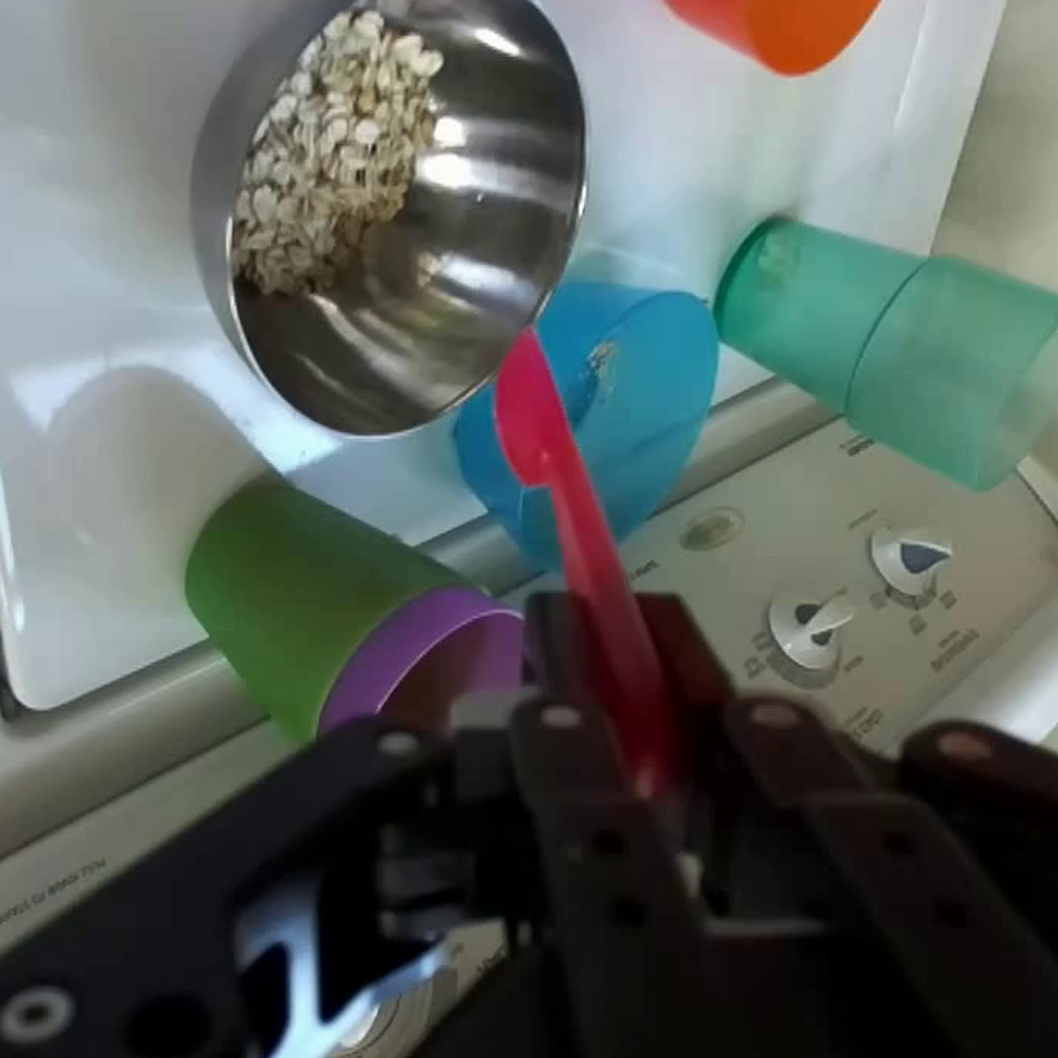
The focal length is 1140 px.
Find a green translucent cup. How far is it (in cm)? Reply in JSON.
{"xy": [930, 344], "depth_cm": 46.1}
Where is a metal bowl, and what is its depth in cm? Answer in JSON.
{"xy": [378, 347], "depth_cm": 34.5}
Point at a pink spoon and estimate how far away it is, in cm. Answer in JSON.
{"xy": [600, 572], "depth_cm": 16.8}
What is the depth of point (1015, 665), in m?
0.575
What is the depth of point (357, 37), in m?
0.298
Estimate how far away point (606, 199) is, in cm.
43.9
